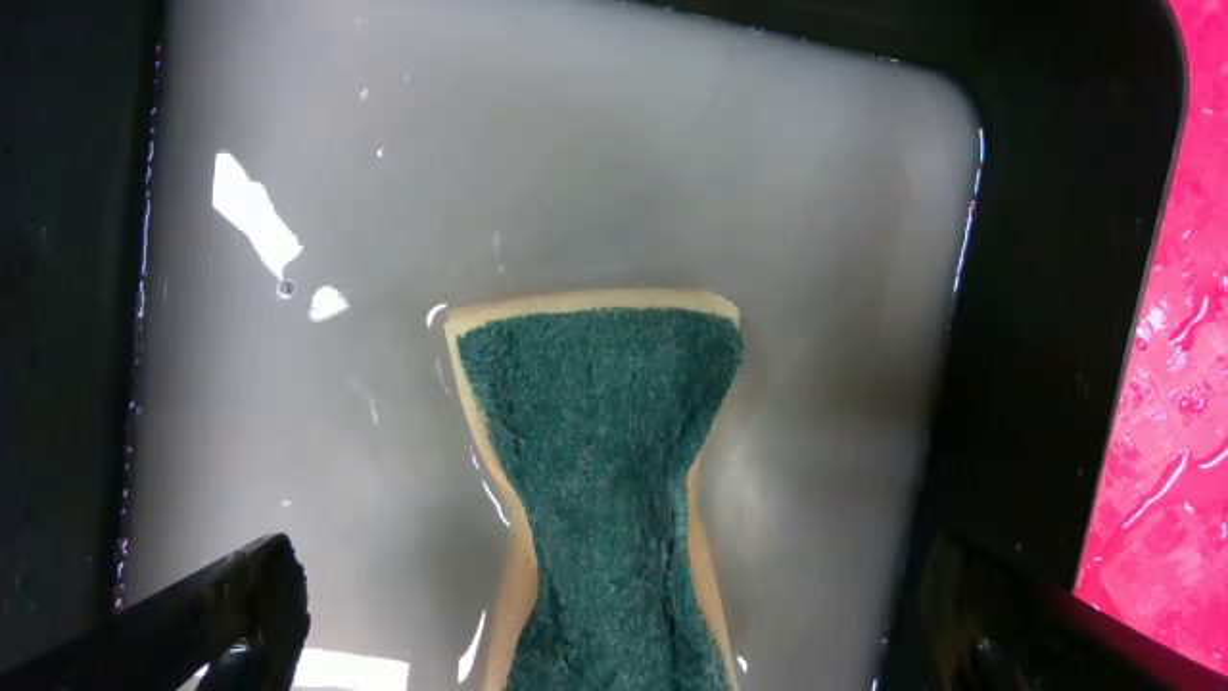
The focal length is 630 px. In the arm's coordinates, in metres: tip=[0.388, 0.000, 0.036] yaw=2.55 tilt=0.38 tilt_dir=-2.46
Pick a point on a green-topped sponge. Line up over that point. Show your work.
Green-topped sponge: pixel (605, 480)
Where the gripper would land: (597, 522)
Error right in the picture ≈ 0.002 m
Error up in the picture ≈ 0.008 m
Picture right, in the arm's axes = (cos(yaw), sin(yaw)) = (cos(2.55), sin(2.55)) = (-0.830, 0.558)
Picture up, in the arm's axes = (-sin(yaw), cos(yaw)) = (-0.558, -0.830)
Move = error right × picture right + error up × picture up = 0.002 × (-0.830, 0.558) + 0.008 × (-0.558, -0.830) = (-0.006, -0.006) m
New position = tip + move = (0.388, 0.000) + (-0.006, -0.006) = (0.382, -0.006) m
Length of the move = √((-0.006)² + (-0.006)²) = 0.008 m
Lined up before the move (within 0.02 m)? 0.008 < 0.02, so yes
